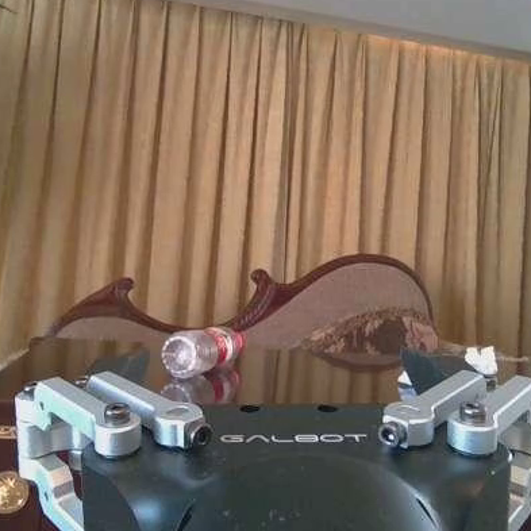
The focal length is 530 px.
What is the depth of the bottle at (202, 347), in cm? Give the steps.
Real size ≈ 5.7 cm
Endpoints: (200, 330), (205, 371)
Size in the image = √((205 − 200)² + (371 − 330)²) = 41 px
Depth = focal length × real size / size in the image = 530 × 5.7 / 41 = 73.7 cm
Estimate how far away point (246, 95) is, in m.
2.829
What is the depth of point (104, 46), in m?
2.711
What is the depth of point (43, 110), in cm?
263.4
